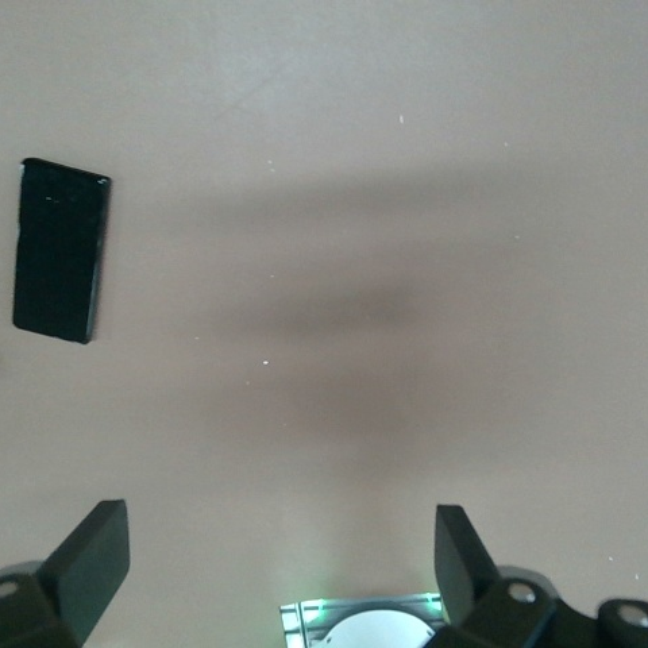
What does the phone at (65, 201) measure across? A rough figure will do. About 7 centimeters.
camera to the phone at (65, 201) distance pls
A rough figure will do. 44 centimeters, roughly.
